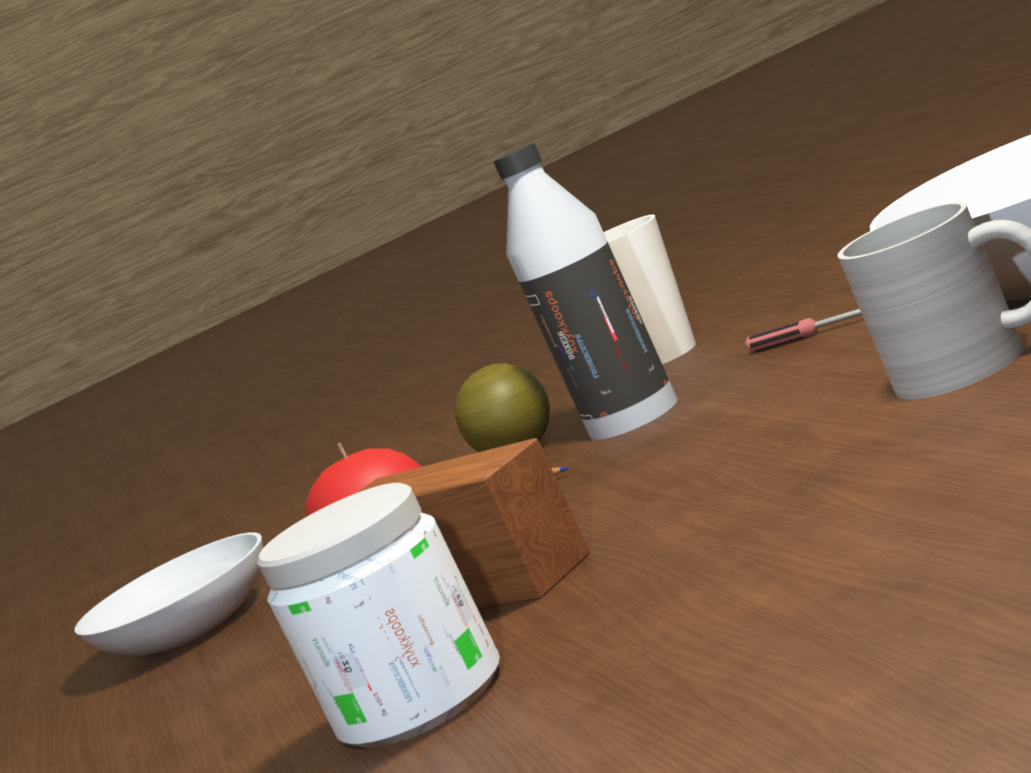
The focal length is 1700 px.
Question: Length of the straight line joining the jar seen at column 378, row 617 and the screwdriver seen at column 792, row 331?
Answer: Going straight from the jar seen at column 378, row 617 to the screwdriver seen at column 792, row 331 covers 0.49 m.

Question: Which sits closer to the camera, the screwdriver seen at column 792, row 331 or the jar seen at column 378, row 617, in this frame?
Answer: Between the screwdriver seen at column 792, row 331 and the jar seen at column 378, row 617, the one that comes first in depth is the jar.

Question: distance the point at column 361, row 88 and the bottle seen at column 581, row 301
Answer: The Euclidean distance from the point at column 361, row 88 to the bottle seen at column 581, row 301 measures 2.57 m.

Question: does the bowl seen at column 169, row 587 sit closer to the lens than the point at column 187, row 398 does
Answer: Yes.

